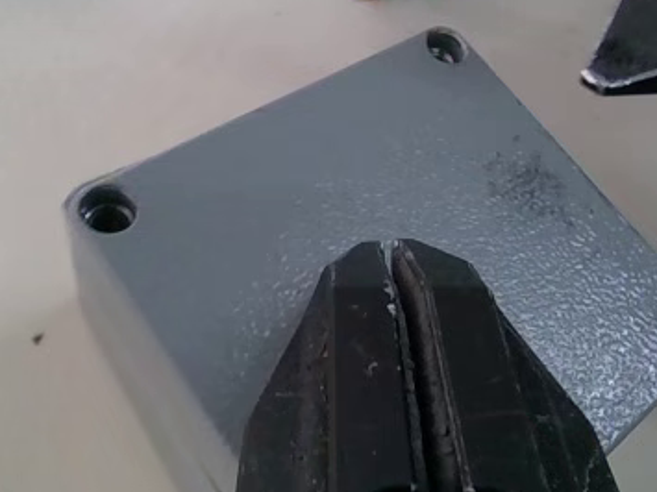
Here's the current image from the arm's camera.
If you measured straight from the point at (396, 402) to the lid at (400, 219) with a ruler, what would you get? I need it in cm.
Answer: 5.0
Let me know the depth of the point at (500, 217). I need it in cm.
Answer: 11.6
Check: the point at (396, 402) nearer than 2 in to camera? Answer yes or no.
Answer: no
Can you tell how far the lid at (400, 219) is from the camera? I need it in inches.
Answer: 4.4
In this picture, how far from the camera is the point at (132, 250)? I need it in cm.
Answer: 9.9
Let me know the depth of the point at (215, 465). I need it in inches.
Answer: 3.6
